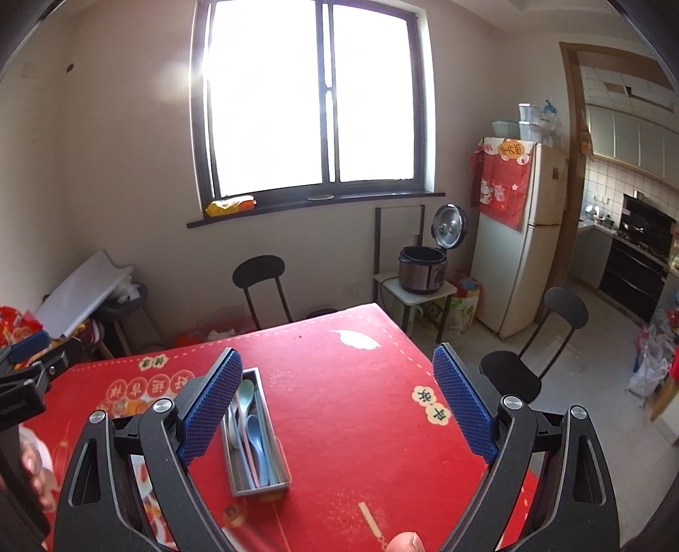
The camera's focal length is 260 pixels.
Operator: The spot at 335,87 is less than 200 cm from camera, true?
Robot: yes
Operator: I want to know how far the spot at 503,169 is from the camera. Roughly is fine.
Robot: roughly 130 cm
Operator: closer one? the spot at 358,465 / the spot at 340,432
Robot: the spot at 358,465
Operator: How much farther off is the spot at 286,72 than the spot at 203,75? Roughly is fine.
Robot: roughly 19 cm
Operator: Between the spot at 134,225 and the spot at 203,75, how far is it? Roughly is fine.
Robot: roughly 86 cm
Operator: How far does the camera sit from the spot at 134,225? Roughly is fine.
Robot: roughly 104 cm
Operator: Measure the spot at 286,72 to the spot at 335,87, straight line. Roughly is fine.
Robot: roughly 29 cm
